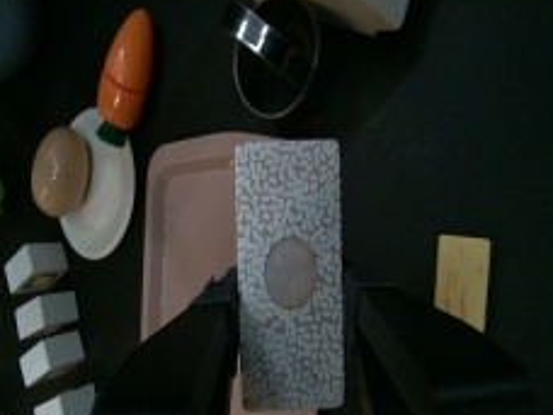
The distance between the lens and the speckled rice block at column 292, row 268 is 12 cm.
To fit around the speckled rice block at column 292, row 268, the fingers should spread 3 cm.
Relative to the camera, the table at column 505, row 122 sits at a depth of 21 cm.
